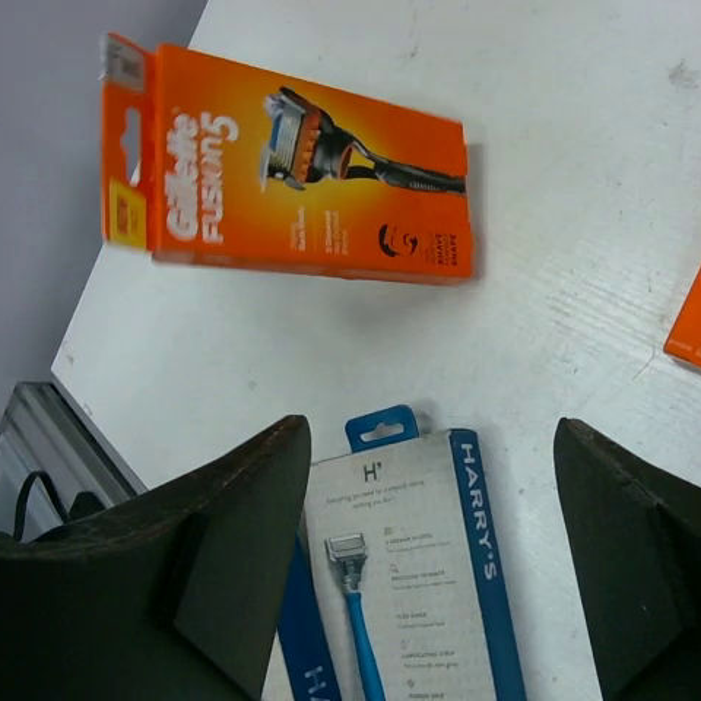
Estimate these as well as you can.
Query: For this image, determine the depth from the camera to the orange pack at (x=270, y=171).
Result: 10.7 inches
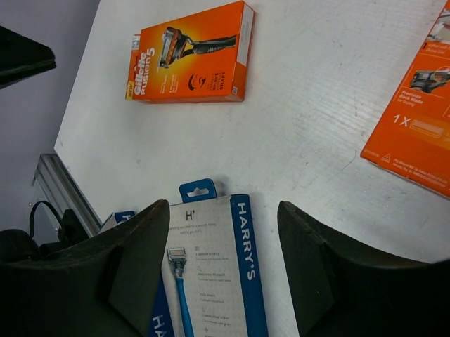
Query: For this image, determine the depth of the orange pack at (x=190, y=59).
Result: 12.6 inches
